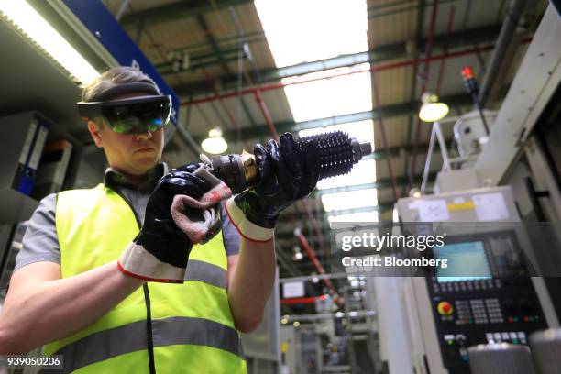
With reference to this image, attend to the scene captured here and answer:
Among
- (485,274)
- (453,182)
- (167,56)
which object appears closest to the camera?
(485,274)

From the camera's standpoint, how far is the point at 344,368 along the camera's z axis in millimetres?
8391

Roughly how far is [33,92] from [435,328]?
2.03 m

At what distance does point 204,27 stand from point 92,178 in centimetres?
364

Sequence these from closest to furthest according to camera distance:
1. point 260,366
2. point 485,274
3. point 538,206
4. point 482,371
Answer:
point 485,274 < point 482,371 < point 538,206 < point 260,366

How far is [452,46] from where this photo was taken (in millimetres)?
5176

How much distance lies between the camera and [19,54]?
4.82ft

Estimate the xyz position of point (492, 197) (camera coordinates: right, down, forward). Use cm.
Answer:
(108, 5, 194)

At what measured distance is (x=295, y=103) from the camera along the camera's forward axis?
574 centimetres

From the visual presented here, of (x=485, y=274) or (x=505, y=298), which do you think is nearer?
(x=485, y=274)

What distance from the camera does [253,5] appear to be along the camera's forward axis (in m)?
4.47

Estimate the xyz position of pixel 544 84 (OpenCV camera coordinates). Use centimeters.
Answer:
(91, -35, 132)

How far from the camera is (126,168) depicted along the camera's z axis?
39.6 inches

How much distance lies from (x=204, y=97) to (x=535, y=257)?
5579 millimetres

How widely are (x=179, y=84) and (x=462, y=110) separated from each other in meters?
4.95

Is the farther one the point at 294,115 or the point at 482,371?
the point at 294,115

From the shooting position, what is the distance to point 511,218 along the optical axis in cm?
186

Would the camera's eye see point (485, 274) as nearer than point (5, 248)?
Yes

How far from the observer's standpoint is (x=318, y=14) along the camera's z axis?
13.2 ft

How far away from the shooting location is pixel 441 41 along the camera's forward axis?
5203mm

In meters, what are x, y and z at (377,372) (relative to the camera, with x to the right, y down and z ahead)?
(1.57, 3.02, 6.20)

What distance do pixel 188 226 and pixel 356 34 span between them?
4.58 meters

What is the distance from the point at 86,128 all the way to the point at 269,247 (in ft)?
4.74
